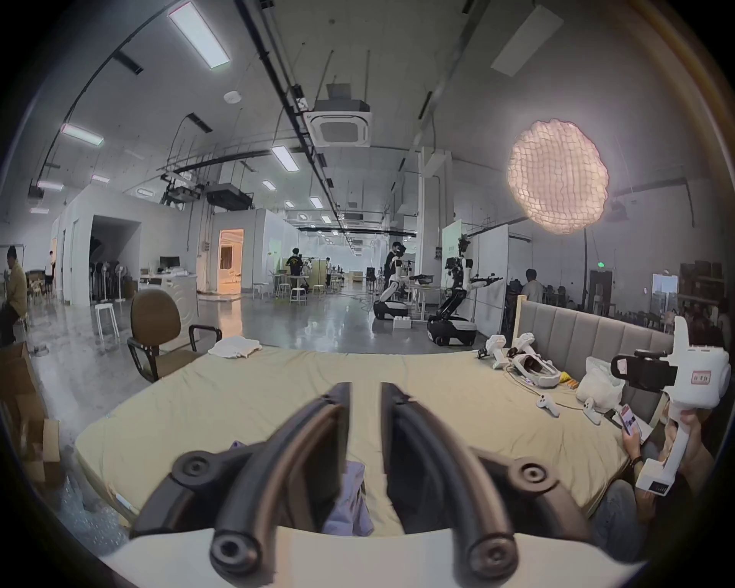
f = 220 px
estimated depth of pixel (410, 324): 3.83 m.
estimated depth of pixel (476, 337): 3.24 m.
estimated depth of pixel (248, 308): 4.72 m.
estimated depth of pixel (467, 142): 4.98 m.
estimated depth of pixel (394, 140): 5.46 m.
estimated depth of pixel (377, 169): 7.14 m.
